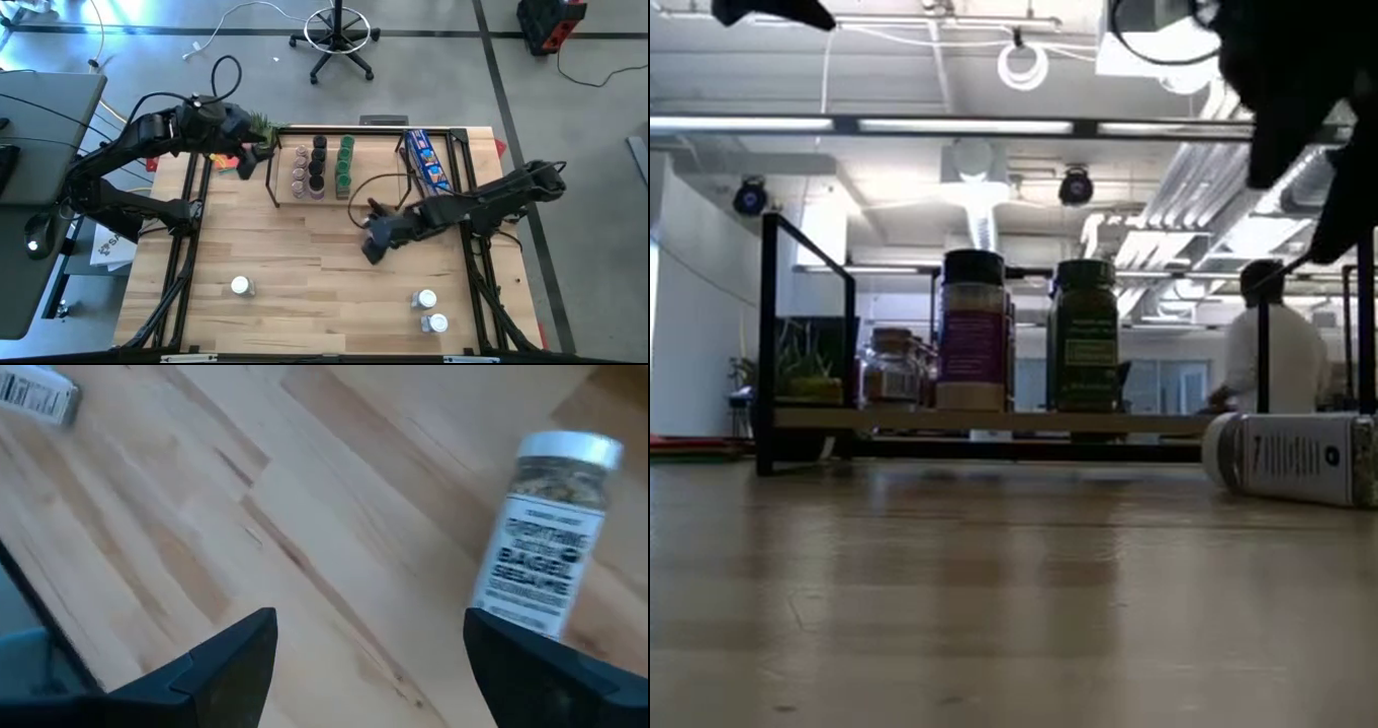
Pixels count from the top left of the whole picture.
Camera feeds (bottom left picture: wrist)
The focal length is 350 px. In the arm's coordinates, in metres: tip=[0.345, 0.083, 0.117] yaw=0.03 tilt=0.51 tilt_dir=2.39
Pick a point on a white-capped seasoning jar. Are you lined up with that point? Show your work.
White-capped seasoning jar: pixel (550, 538)
Going straight down, the gripper lands at: (428, 587)
Error right in the image: about 0.061 m
Error up in the image: about 0.029 m
Image right, in the arm's axes = (cos(yaw), sin(yaw)) = (cos(0.03), sin(0.03)) = (1.000, 0.030)
Image up, in the arm's axes = (-sin(yaw), cos(yaw)) = (-0.030, 1.000)
Move = error right * image right + error up * image up = 0.061 * (1.000, 0.030) + 0.029 * (-0.030, 1.000) = (0.060, 0.031) m
New position = tip + move = (0.345, 0.083) + (0.060, 0.031) = (0.405, 0.114) m
Length of the move = sqrt(0.060^2 + 0.031^2) = 0.068 m
Lined up (within 0.02 m)? 0.068 >= 0.02, so no
